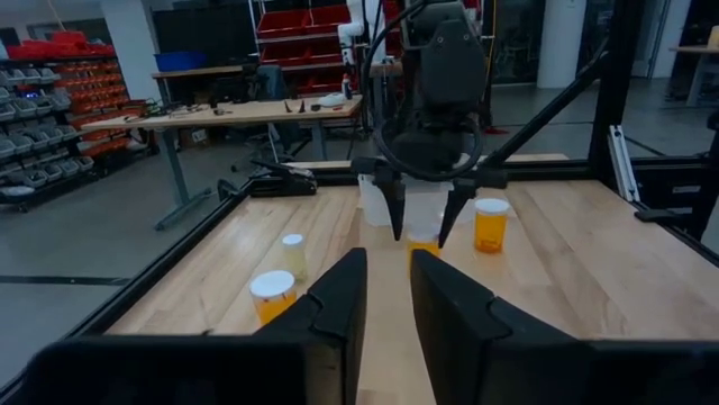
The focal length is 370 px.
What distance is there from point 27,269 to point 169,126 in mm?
1244

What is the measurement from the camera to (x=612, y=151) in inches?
26.45

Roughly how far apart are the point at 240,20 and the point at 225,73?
62.9cm

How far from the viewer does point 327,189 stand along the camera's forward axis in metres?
0.773

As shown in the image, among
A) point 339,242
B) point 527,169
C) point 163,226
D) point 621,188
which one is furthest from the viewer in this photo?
point 163,226

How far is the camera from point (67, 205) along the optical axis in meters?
3.203

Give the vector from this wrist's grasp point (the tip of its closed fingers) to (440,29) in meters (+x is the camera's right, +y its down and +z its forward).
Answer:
(0.062, -0.180, 0.220)

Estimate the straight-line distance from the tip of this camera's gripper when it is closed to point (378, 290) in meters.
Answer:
0.348

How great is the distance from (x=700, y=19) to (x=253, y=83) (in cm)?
539.2

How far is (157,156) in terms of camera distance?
447.8cm

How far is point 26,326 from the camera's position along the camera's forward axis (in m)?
1.726

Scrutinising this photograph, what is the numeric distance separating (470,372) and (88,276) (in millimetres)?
2628

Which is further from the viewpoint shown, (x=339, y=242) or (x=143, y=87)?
(x=143, y=87)

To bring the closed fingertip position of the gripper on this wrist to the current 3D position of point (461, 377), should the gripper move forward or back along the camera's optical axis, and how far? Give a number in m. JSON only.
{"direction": "back", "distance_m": 0.041}

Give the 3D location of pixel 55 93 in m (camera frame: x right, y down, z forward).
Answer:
(-3.046, -1.115, 3.576)

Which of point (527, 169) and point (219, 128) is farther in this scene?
point (219, 128)

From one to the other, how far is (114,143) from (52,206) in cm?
112.7

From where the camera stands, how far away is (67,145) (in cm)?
367.4

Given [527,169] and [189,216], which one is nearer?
[527,169]

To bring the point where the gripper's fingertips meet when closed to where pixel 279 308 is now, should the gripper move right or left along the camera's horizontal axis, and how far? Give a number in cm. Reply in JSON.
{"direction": "left", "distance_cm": 9.1}

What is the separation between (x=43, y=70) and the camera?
355.7 cm

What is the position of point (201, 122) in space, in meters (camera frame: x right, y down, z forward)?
(-0.978, -0.513, 2.209)

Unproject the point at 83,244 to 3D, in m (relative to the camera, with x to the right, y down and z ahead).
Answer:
(-1.923, 0.265, 2.486)

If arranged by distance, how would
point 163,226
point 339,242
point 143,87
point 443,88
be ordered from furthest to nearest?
point 143,87 > point 163,226 > point 339,242 > point 443,88

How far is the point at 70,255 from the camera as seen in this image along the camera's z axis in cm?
234.8

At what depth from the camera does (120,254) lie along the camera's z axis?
2.314 metres
